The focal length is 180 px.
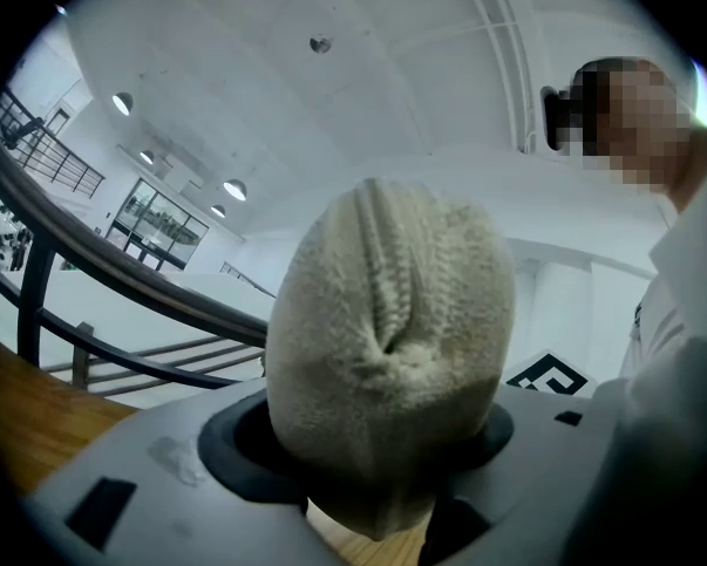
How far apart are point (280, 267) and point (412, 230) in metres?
3.570

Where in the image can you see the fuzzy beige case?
[387, 339]

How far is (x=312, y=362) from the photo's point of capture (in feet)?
0.239

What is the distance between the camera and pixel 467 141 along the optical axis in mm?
1562

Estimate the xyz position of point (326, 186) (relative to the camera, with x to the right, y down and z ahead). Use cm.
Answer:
(-51.6, -183.9, 313.7)

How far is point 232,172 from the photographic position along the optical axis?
11.298 feet

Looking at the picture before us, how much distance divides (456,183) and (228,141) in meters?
4.274

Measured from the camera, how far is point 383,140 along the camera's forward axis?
2.081 meters

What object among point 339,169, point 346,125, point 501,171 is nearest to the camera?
point 501,171

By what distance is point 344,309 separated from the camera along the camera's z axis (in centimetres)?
7.1

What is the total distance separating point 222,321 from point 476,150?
2698mm

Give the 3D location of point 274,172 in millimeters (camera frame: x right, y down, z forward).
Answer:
(-1702, -2392, 3318)

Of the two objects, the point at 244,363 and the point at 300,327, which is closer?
the point at 300,327

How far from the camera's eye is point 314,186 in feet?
11.450

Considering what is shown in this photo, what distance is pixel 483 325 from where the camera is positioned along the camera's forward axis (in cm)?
6.6

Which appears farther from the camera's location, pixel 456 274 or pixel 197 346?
pixel 197 346

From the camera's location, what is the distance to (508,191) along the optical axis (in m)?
1.245

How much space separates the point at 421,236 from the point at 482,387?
0.075 m
